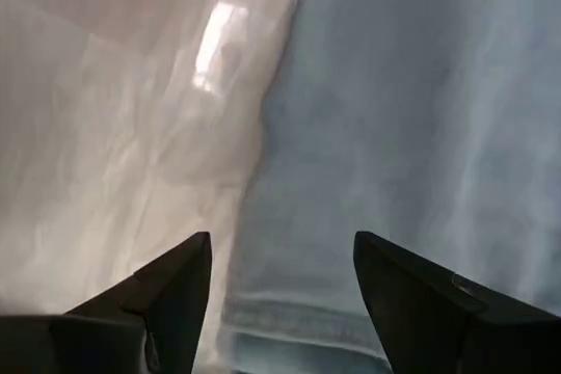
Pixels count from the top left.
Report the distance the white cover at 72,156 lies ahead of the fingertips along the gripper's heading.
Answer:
About 6.2 centimetres
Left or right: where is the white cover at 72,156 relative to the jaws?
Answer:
Left
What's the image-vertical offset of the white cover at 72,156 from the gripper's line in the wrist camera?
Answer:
Up by 1.5 centimetres
